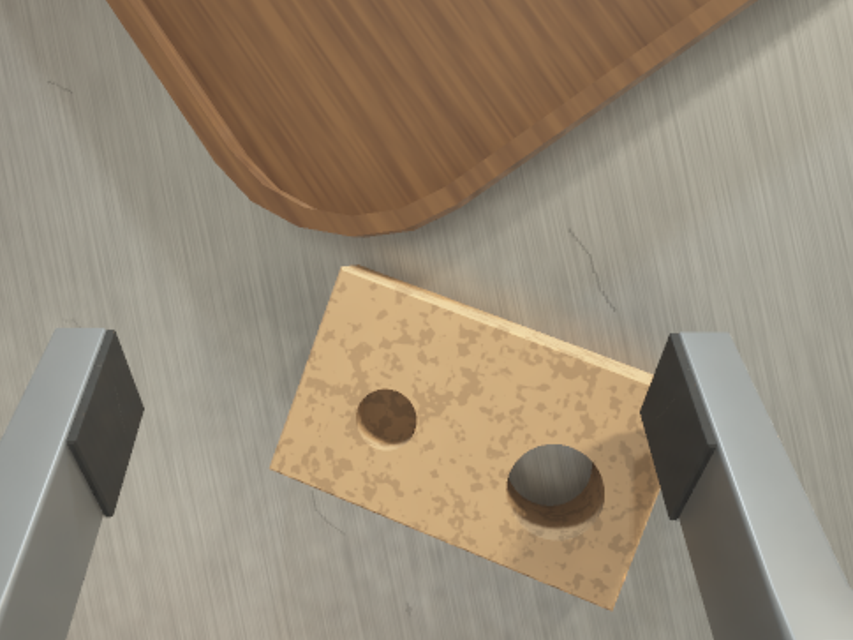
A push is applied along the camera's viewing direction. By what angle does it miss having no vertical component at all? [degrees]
82
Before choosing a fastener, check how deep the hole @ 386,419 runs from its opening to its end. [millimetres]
9
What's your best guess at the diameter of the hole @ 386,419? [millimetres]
13
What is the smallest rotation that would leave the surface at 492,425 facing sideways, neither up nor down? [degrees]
90
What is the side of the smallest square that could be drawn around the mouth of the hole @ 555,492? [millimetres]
19
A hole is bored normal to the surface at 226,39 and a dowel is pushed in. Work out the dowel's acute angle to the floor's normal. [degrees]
0
